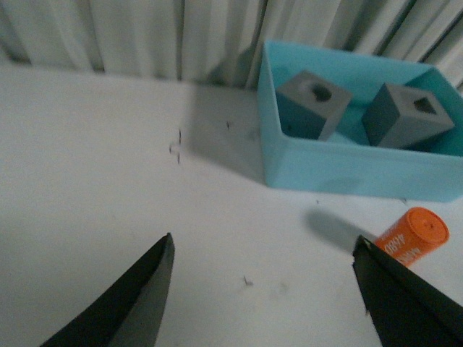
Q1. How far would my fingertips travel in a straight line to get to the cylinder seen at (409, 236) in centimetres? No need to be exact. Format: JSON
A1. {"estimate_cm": 27}

